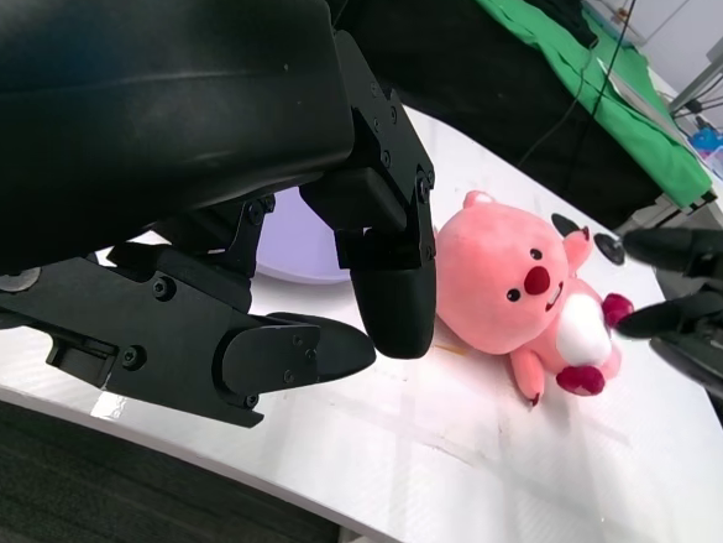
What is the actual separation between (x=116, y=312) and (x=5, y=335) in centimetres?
21.3

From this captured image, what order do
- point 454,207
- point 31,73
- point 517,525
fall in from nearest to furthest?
point 31,73 < point 517,525 < point 454,207

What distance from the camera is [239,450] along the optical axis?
0.266 m

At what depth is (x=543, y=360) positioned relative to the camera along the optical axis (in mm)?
425

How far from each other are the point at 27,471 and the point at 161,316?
946 mm

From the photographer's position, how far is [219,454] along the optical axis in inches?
10.18

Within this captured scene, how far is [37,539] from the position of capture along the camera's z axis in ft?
2.491

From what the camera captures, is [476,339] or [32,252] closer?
[32,252]

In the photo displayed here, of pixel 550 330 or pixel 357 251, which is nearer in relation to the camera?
pixel 357 251

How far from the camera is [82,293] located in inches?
3.03

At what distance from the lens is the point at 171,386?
9.3 centimetres

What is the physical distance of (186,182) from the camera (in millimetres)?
64

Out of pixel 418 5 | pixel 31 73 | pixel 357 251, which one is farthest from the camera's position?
pixel 418 5

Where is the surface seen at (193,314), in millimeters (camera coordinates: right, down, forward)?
(-33, 9, 96)

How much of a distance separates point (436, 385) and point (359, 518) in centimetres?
12.5

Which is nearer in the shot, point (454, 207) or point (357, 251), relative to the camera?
point (357, 251)

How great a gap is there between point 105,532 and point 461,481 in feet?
2.452

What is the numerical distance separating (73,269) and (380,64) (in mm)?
834

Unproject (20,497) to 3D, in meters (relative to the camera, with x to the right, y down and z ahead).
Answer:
(-0.555, 0.368, 0.782)

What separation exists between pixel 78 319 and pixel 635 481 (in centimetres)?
47.7

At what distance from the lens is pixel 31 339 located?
24.7 cm

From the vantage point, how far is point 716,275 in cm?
25.5

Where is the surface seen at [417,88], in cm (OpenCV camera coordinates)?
(9.4, -30.8, 83.0)
